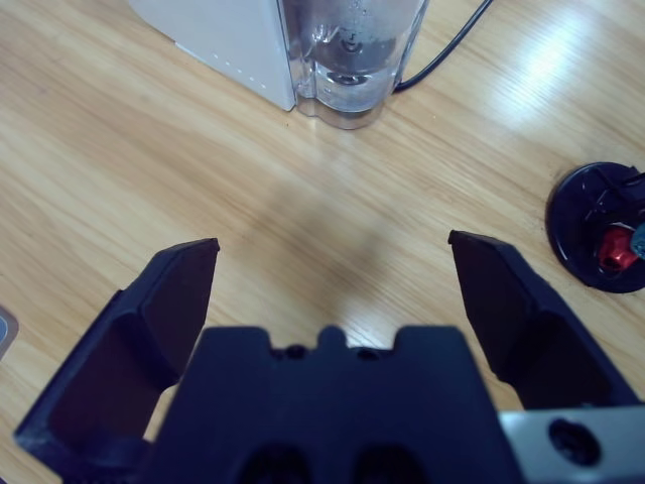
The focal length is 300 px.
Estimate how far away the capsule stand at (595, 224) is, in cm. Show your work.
Real size ≈ 10.5 cm
Endpoints: (595, 162), (595, 287)
Apparent size = 287 - 162 = 125 px
Depth = focal length × real size / apparent size = 300 × 10.5 / 125 = 25.2 cm
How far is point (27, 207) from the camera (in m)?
0.248
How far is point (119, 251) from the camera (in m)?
0.244
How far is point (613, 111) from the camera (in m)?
0.265
